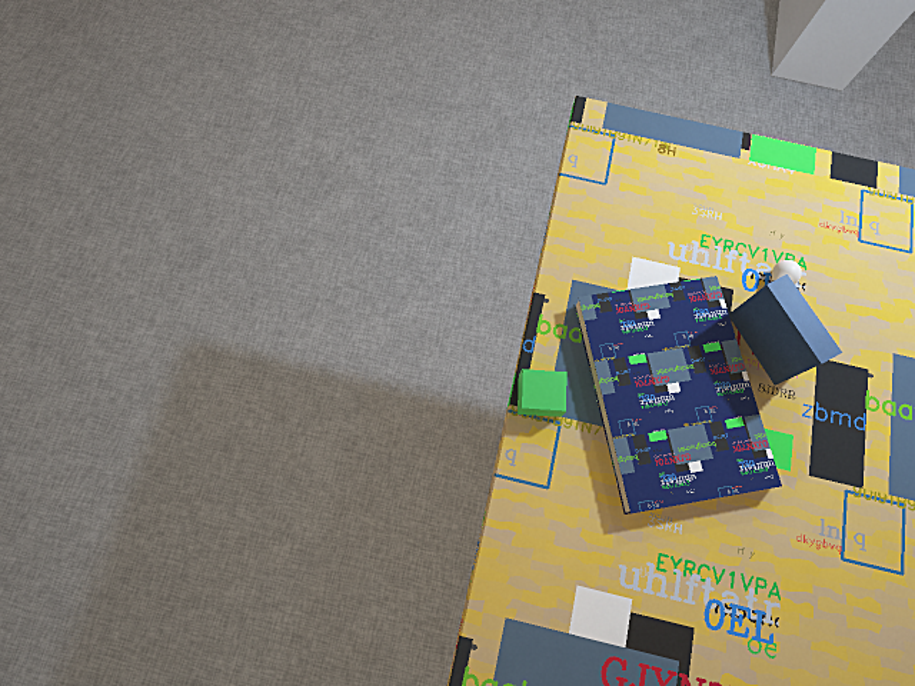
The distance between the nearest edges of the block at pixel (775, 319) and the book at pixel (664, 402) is 11 mm.
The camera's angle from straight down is 17 deg.
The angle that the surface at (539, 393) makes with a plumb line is 90 deg.
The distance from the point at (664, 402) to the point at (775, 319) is 141 mm.
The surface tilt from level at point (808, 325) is 0 deg.
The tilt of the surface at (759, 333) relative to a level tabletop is 90 deg.
